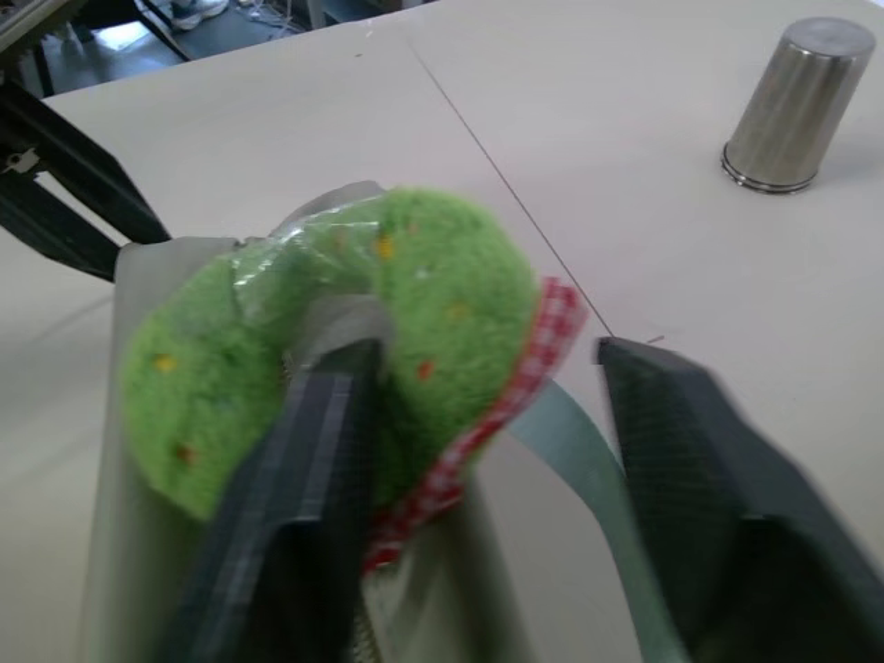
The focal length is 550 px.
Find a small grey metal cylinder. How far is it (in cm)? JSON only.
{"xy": [775, 151], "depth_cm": 34.3}
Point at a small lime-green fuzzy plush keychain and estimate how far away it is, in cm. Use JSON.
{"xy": [203, 383], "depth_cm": 9.2}
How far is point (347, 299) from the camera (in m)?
0.100
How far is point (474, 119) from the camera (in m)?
0.445
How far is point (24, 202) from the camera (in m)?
0.162
